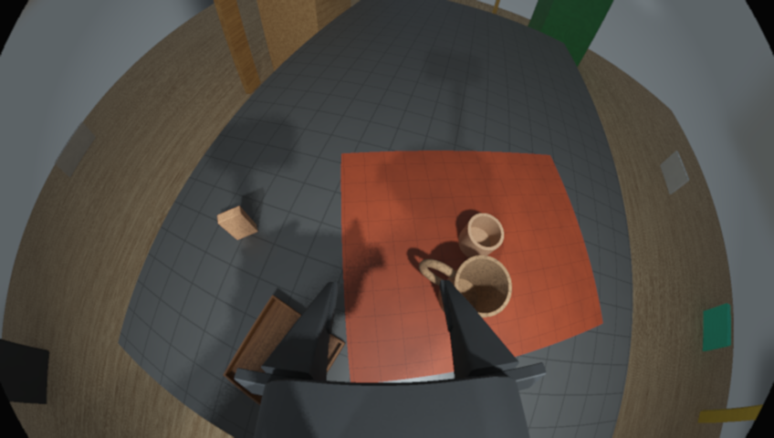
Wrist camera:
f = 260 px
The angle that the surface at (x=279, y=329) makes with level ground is 0 degrees.
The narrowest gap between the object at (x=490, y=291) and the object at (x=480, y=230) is 30 millimetres.
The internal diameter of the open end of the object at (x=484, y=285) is 63 millimetres.
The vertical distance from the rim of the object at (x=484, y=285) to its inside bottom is 88 millimetres.
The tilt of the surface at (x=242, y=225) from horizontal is 90 degrees.
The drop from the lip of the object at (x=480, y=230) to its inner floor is 40 millimetres.
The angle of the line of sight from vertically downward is 25 degrees.
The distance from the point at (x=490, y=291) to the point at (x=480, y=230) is 112 millimetres.
